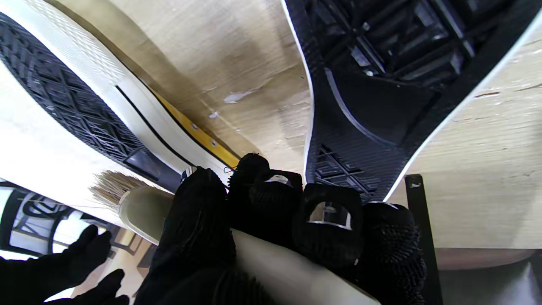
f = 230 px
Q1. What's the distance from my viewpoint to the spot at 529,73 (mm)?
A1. 126

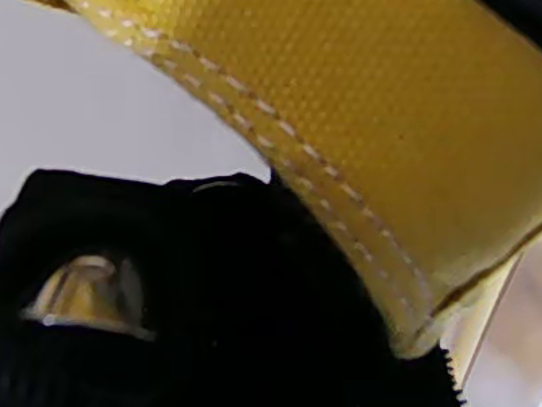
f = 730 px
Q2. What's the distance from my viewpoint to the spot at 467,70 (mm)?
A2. 68

